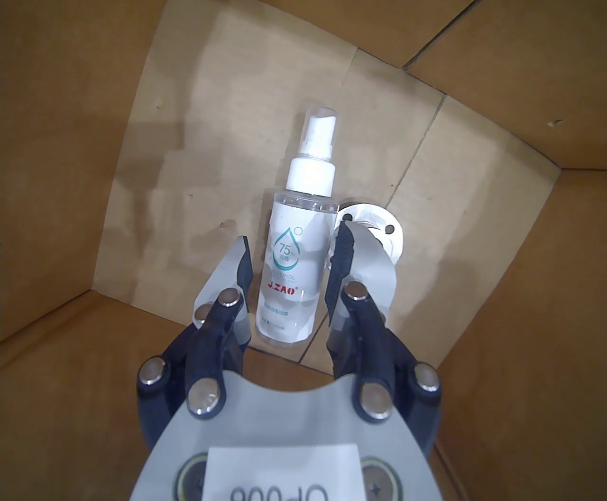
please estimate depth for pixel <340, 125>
14.1 cm from the camera.
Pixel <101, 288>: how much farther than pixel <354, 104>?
About 3.0 cm.
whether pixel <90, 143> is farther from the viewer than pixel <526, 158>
No
